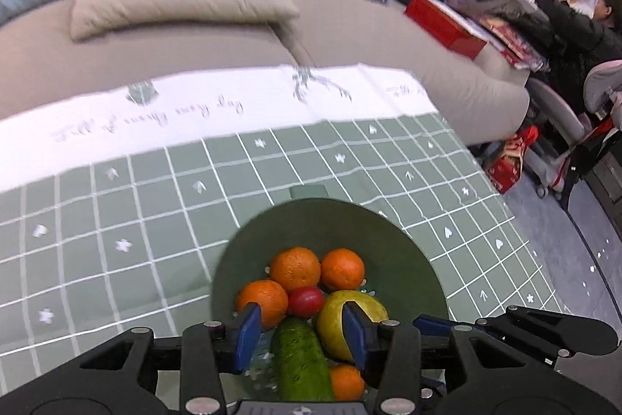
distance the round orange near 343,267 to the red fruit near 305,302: 0.049 metres.
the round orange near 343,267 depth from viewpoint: 0.301 metres.
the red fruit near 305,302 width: 0.030 metres.
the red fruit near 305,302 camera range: 0.278 metres.
